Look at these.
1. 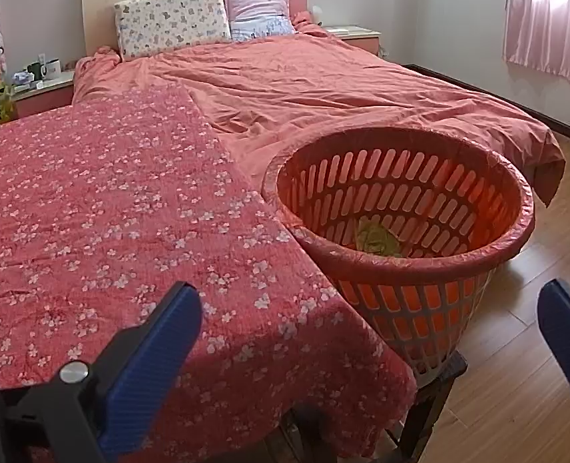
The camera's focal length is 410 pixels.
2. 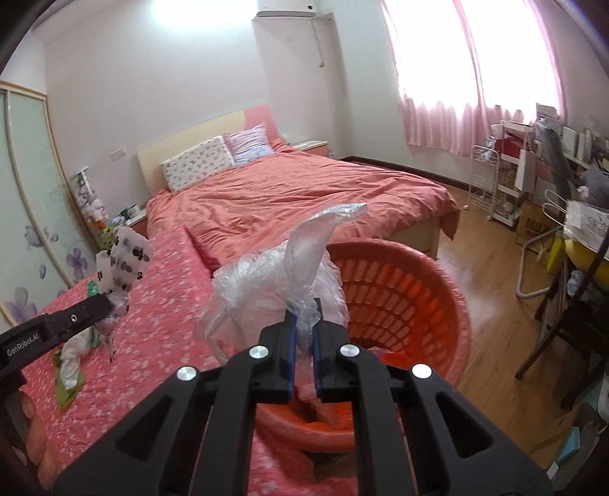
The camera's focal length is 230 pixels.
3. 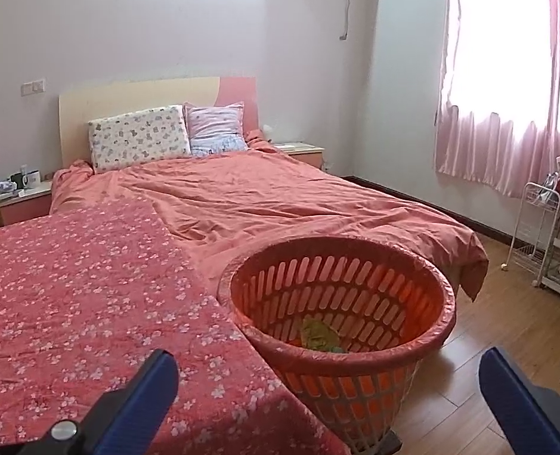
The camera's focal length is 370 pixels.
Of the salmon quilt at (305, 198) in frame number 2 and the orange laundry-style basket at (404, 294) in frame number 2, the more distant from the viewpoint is the salmon quilt.
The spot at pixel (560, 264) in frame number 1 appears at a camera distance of 124.9 centimetres.
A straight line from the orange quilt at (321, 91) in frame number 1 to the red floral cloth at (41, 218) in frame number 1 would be 128.4 centimetres long.
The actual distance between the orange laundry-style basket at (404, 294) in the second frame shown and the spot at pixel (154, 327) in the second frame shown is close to 36.4 centimetres.
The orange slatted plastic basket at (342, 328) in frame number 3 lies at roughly 58.3 centimetres from the camera.
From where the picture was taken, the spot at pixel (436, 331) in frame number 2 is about 25.3 centimetres away.
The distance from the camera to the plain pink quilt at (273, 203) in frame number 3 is 154.6 centimetres.
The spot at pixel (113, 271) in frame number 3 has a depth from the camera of 43.0 centimetres.
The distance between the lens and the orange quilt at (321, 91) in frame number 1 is 146.9 centimetres.
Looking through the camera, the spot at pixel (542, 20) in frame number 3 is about 161.5 centimetres away.
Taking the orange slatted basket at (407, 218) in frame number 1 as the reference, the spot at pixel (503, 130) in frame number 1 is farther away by 51.8 centimetres.
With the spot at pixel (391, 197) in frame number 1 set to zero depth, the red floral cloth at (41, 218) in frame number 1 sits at -20.2 centimetres.
